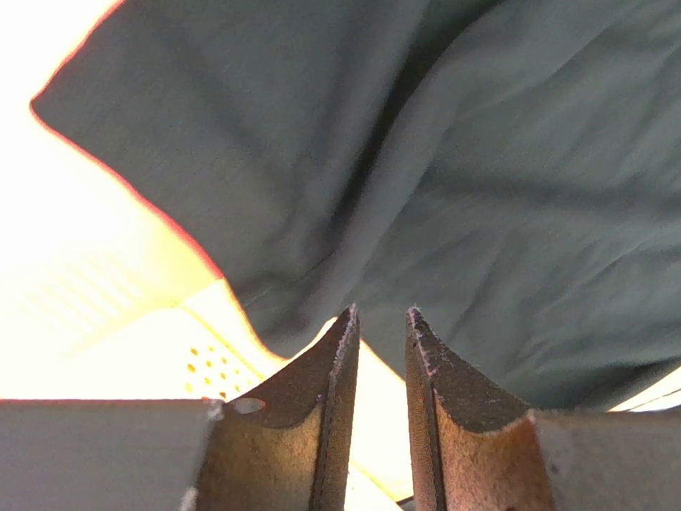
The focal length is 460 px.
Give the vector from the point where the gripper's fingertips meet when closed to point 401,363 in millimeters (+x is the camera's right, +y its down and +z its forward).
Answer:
(25, 46, 134)

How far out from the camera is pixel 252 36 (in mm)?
184

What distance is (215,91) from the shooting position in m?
0.190

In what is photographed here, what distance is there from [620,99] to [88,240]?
261 millimetres

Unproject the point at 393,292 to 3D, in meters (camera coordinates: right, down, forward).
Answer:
(0.030, 0.020, 0.255)

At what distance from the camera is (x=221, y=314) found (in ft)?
0.868

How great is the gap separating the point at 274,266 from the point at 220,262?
0.028 m

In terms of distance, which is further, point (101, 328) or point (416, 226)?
point (101, 328)

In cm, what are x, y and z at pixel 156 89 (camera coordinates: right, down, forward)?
(-7.1, -6.4, 18.6)

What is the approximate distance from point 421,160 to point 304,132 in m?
0.055

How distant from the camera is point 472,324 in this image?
26.7cm

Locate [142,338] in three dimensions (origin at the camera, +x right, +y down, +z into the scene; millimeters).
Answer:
(-111, 47, 270)

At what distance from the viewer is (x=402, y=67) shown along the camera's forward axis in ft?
0.628

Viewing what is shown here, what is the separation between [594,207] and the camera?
22.7 centimetres

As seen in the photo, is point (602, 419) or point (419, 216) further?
point (419, 216)

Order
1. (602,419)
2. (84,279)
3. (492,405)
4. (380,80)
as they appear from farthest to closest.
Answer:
(84,279), (380,80), (492,405), (602,419)

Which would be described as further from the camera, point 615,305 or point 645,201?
point 615,305

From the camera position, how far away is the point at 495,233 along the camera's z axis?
0.773ft

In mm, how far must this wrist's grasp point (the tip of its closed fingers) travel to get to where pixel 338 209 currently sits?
88

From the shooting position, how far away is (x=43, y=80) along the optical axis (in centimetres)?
18.9

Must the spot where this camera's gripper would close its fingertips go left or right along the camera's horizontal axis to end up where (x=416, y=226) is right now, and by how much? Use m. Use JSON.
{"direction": "right", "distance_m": 0.026}

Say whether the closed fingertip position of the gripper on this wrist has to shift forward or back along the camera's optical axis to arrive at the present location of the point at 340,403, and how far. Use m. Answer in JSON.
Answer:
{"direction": "back", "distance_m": 0.064}

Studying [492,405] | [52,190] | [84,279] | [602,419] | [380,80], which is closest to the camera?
[602,419]

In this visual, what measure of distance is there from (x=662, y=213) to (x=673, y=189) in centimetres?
1.3

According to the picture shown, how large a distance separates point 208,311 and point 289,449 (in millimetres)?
228

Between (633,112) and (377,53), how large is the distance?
0.405 feet

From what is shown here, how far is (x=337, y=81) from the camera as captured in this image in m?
0.197
